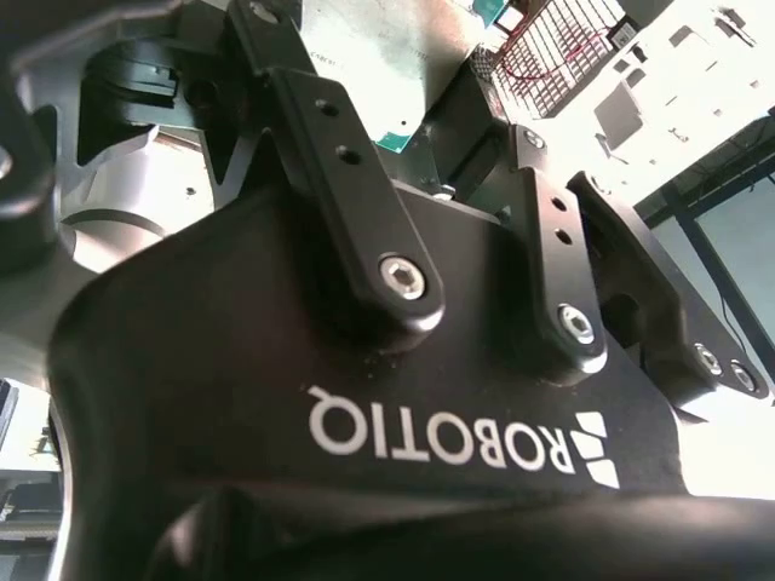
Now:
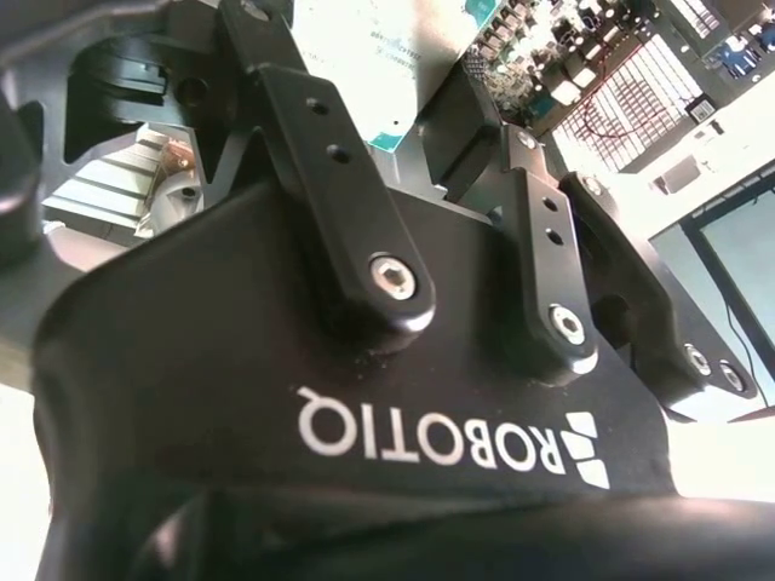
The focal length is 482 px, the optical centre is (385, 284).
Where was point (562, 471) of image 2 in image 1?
moved
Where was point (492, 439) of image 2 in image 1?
moved
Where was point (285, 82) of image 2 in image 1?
moved
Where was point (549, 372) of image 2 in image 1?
moved
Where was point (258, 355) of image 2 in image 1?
moved
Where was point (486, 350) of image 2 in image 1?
moved
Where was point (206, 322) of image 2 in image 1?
moved
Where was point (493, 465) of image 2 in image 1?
moved
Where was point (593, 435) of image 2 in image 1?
moved
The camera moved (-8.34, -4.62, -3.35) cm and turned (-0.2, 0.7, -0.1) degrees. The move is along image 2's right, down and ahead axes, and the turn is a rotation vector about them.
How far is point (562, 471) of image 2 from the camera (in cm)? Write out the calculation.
In image 1: it moved, so can't triangulate
Depth by eye: about 7.5 cm
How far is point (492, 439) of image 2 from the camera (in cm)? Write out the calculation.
In image 1: it moved, so can't triangulate
Depth by eye: about 7.2 cm
